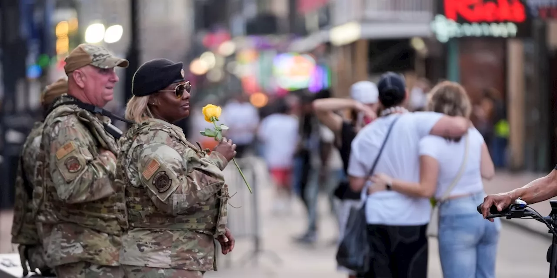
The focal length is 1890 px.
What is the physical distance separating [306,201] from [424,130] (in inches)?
582

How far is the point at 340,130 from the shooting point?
56.0 feet

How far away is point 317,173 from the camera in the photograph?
92.3 feet

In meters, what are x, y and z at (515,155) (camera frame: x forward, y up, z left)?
(48.56, -0.42, -6.09)

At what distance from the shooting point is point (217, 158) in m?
9.45

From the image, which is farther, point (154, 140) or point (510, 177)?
point (510, 177)

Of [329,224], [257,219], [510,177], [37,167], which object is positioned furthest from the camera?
[510,177]

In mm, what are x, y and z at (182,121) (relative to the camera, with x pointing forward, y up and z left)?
(33937, 309, 1724)

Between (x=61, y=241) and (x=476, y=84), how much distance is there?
142 feet

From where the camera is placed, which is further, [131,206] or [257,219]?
[257,219]

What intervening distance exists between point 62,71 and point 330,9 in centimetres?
1690

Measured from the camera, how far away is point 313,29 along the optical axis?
75.0 metres

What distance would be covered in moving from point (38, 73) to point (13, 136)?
3282 centimetres

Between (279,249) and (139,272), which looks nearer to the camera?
(139,272)

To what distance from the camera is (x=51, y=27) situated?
50.2 meters

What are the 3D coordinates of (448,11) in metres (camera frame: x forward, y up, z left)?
(36.12, 2.43, -3.25)

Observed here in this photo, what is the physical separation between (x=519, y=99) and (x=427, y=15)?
6.51m

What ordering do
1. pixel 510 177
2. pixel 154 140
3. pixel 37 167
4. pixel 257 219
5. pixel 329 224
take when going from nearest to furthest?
pixel 154 140
pixel 37 167
pixel 257 219
pixel 329 224
pixel 510 177

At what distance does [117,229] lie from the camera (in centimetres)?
1108

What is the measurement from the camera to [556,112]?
4681cm

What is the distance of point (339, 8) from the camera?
60531 mm

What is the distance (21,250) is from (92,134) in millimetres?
2121

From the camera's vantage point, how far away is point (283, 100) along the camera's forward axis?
4212 cm
